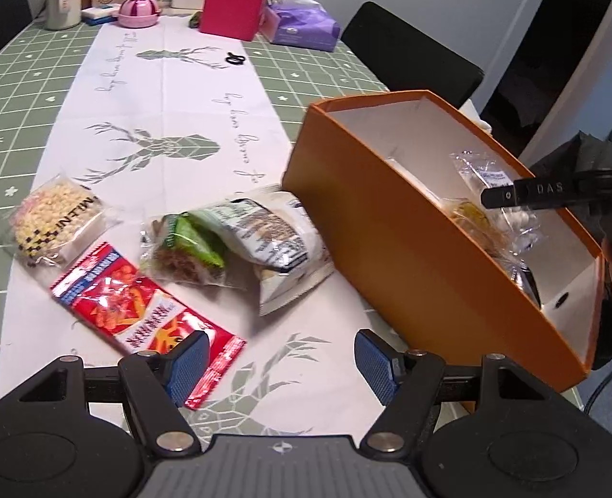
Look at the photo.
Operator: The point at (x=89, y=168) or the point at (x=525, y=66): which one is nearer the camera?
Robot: The point at (x=89, y=168).
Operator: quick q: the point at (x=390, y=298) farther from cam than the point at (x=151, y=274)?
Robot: Yes.
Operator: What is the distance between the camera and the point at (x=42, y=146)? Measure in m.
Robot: 0.308 meters.
